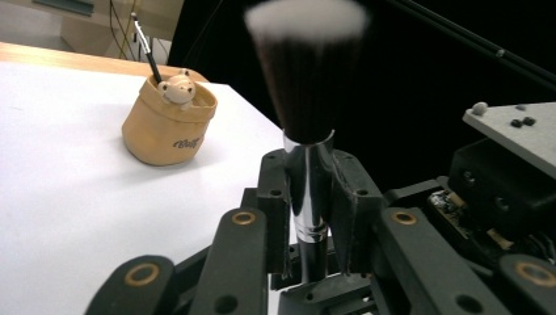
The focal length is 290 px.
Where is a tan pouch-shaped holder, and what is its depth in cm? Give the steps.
Pixel: (163, 129)
Edge pixels: (134, 105), (202, 138)
Apparent size = √((202 − 134)² + (138 − 105)²) = 76 px
Real size ≈ 7.5 cm
Depth = focal length × real size / apparent size = 290 × 7.5 / 76 = 28.6 cm
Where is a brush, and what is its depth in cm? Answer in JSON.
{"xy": [306, 32], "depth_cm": 6.2}
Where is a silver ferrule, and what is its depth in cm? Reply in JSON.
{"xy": [310, 167], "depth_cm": 8.3}
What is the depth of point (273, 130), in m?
0.54
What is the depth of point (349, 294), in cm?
12.0
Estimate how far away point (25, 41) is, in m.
1.51
